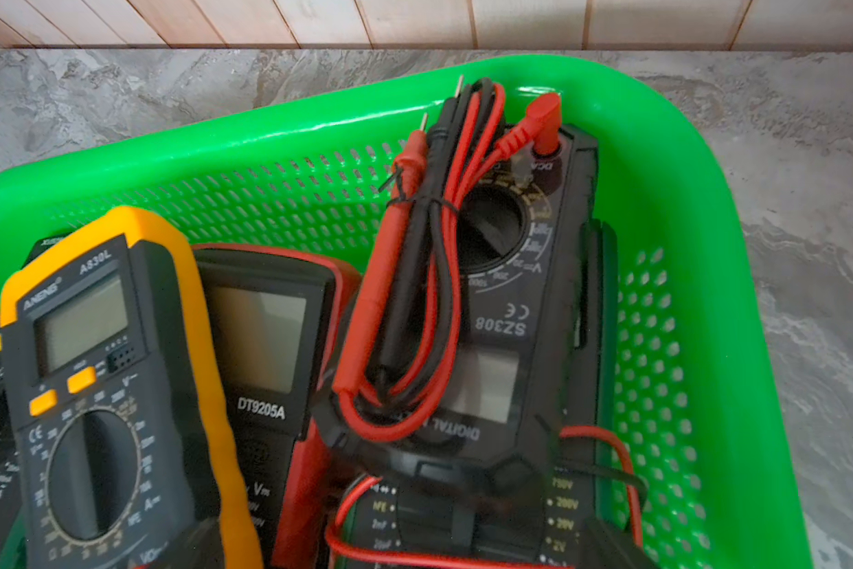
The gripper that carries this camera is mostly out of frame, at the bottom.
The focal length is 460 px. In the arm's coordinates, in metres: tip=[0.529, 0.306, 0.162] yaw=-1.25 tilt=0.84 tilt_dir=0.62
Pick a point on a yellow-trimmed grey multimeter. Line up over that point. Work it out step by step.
Yellow-trimmed grey multimeter: pixel (111, 374)
Spot straight below the gripper: (448, 524)
Gap right in the image ≈ -0.105 m
Gap up in the image ≈ 0.039 m
Image right, in the arm's axes = (cos(yaw), sin(yaw)) = (cos(-1.25), sin(-1.25)) = (0.315, -0.949)
Image up, in the arm's axes = (-sin(yaw), cos(yaw)) = (0.949, 0.315)
Move = gap right · image right + gap up · image up = -0.105 · (0.315, -0.949) + 0.039 · (0.949, 0.315) = (0.004, 0.112) m
Target = tip + move = (0.529, 0.306) + (0.004, 0.112) = (0.533, 0.418) m
Length of the move = √(0.004² + 0.112²) = 0.112 m
Lined up already (within 0.02 m)? 0.112 ≥ 0.02, so no
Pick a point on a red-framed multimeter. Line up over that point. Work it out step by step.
Red-framed multimeter: pixel (276, 294)
Spot straight below the gripper: (448, 524)
Gap right in the image ≈ -0.072 m
Gap up in the image ≈ 0.074 m
Image right, in the arm's axes = (cos(yaw), sin(yaw)) = (cos(-1.25), sin(-1.25)) = (0.315, -0.949)
Image up, in the arm's axes = (-sin(yaw), cos(yaw)) = (0.949, 0.315)
Move = gap right · image right + gap up · image up = -0.072 · (0.315, -0.949) + 0.074 · (0.949, 0.315) = (0.048, 0.092) m
Target = tip + move = (0.529, 0.306) + (0.048, 0.092) = (0.577, 0.398) m
Length of the move = √(0.048² + 0.092²) = 0.104 m
Lined up already (within 0.02 m)? 0.104 ≥ 0.02, so no
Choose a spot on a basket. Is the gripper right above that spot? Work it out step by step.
Basket: pixel (276, 174)
Spot straight below the gripper: (448, 524)
Gap right in the image ≈ -0.081 m
Gap up in the image ≈ 0.130 m
Image right, in the arm's axes = (cos(yaw), sin(yaw)) = (cos(-1.25), sin(-1.25)) = (0.315, -0.949)
Image up, in the arm's axes = (-sin(yaw), cos(yaw)) = (0.949, 0.315)
Move = gap right · image right + gap up · image up = -0.081 · (0.315, -0.949) + 0.130 · (0.949, 0.315) = (0.098, 0.118) m
Target = tip + move = (0.529, 0.306) + (0.098, 0.118) = (0.627, 0.424) m
Length of the move = √(0.098² + 0.118²) = 0.153 m
Lined up (within 0.02 m)? 0.153 ≥ 0.02, so no
